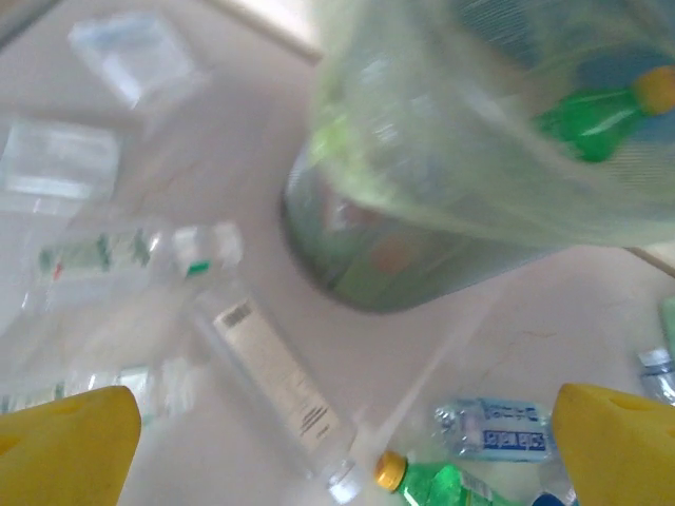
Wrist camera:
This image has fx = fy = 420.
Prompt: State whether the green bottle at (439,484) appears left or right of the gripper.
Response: Confirmed: right.

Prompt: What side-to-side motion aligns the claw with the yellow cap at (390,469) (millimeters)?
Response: That's 42 millimeters to the right.

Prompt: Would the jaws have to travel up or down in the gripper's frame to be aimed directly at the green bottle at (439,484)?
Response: The gripper should go down.

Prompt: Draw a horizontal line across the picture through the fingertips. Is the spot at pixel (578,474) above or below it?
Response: The spot at pixel (578,474) appears below the fingertips in the picture.

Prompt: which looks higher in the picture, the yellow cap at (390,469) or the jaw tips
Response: In the picture, the jaw tips appear higher than the yellow cap at (390,469).

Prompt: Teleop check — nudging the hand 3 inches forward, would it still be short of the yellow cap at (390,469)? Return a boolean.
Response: true

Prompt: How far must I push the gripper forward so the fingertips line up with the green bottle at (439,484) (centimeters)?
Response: Looks like 16 centimeters.

